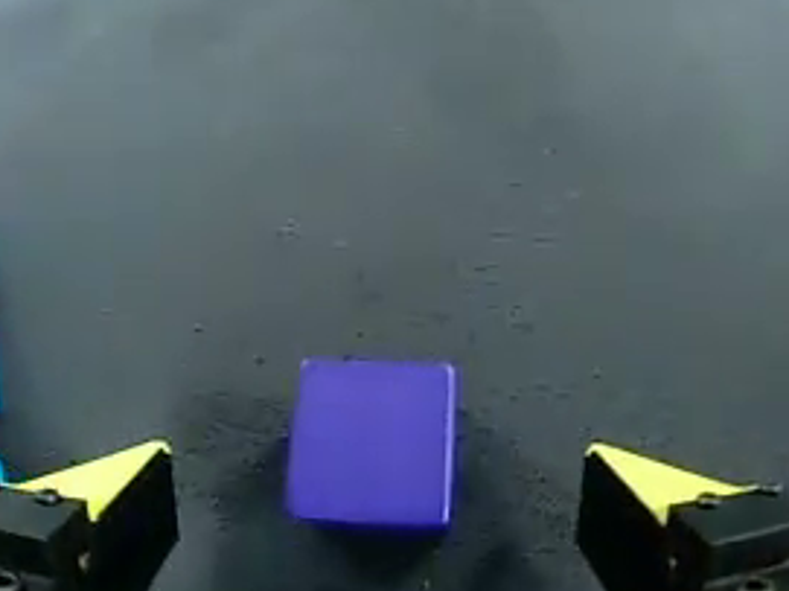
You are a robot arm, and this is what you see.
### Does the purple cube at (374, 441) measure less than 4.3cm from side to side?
yep

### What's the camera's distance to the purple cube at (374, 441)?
10.4cm

